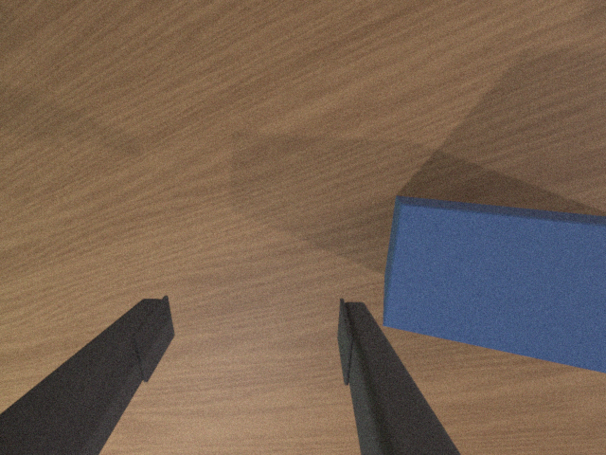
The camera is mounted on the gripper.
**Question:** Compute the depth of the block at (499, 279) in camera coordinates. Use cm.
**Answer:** 11.8 cm

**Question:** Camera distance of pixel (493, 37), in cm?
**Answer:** 17.0 cm

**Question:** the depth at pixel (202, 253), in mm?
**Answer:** 248 mm

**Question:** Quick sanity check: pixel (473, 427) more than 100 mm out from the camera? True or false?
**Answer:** True

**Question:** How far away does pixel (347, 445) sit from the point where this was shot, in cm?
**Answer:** 23.6 cm

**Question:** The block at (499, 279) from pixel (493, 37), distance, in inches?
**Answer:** 5.7 in

